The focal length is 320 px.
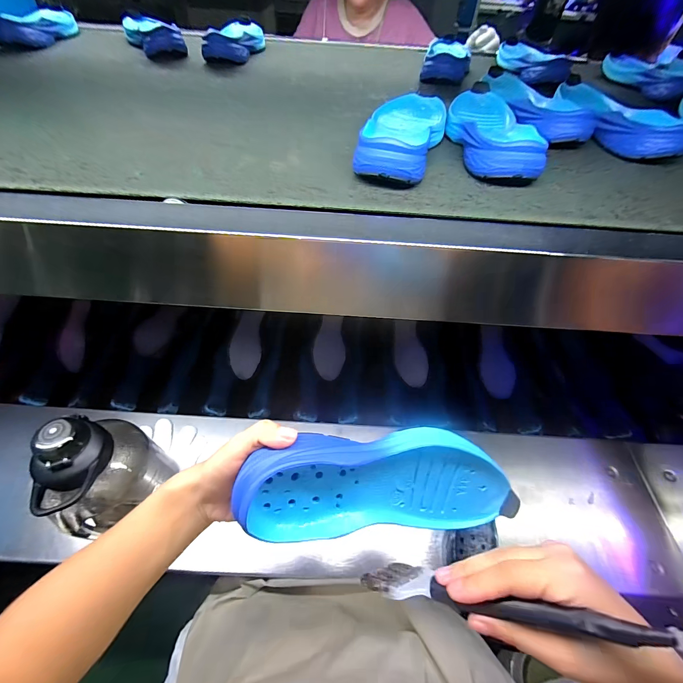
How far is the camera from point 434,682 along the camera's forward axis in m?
0.36

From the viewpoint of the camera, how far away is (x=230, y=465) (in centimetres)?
24.4

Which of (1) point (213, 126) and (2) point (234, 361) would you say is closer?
(1) point (213, 126)

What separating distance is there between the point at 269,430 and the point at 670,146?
21.94 inches

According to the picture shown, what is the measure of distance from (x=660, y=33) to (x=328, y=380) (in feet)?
4.02

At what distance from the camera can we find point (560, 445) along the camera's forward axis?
2.017 feet

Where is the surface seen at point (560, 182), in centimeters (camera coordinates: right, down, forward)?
(24.9, -18.1, 36.2)

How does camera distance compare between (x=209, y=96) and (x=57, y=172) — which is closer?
(x=57, y=172)

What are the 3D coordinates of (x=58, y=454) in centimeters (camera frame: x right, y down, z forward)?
(-30.5, 12.2, 34.4)

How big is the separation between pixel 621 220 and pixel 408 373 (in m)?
0.46

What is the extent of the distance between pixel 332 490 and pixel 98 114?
0.55 meters

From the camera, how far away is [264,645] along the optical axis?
0.41 meters

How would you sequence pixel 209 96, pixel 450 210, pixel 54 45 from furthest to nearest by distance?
1. pixel 54 45
2. pixel 209 96
3. pixel 450 210

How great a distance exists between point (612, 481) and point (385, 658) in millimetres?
493

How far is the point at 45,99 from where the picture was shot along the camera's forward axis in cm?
44.7

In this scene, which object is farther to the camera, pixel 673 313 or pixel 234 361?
pixel 673 313

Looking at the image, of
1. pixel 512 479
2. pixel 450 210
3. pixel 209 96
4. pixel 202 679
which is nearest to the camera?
pixel 450 210

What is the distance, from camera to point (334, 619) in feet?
1.43

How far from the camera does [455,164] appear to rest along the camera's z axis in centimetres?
38.4

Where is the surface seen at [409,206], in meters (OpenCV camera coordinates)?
(0.067, -0.135, 0.317)

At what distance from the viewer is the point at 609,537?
1.676 ft

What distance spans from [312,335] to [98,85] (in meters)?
0.55

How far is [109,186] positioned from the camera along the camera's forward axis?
320 mm
